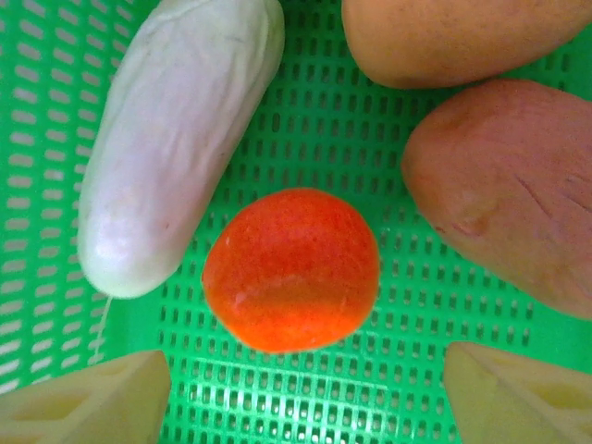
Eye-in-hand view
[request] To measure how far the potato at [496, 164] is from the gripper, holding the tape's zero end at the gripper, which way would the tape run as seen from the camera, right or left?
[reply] right
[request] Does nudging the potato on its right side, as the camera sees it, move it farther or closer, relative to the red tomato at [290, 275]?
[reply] closer
